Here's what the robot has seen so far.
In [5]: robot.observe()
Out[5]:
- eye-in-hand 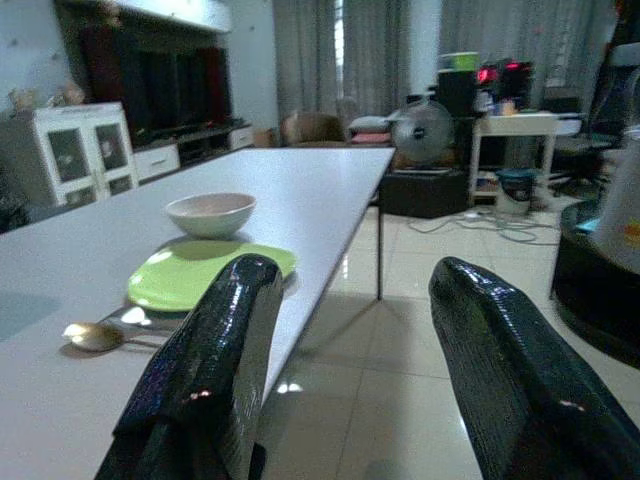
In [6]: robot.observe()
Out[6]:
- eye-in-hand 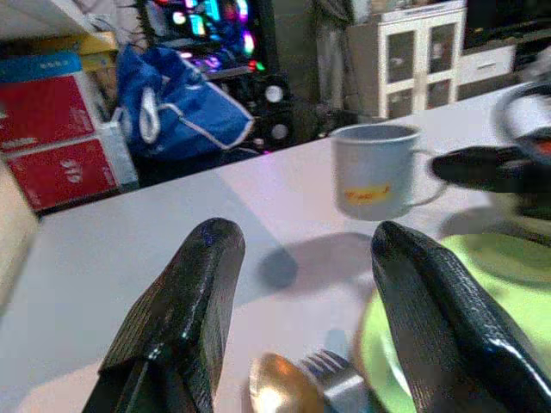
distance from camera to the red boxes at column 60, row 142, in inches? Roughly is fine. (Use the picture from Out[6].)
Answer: Looks like 23 inches.
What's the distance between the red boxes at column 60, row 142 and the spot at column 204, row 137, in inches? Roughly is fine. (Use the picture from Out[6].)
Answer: My estimate is 10 inches.
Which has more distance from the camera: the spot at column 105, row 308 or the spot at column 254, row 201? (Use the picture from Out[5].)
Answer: The spot at column 254, row 201 lies farther out.
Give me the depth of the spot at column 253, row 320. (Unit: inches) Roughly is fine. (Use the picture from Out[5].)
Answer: It's 3 inches away.
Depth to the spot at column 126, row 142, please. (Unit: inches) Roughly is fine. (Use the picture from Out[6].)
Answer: The camera is 27 inches from the spot at column 126, row 142.
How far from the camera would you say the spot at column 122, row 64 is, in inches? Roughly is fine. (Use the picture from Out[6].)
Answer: Depth: 28 inches.
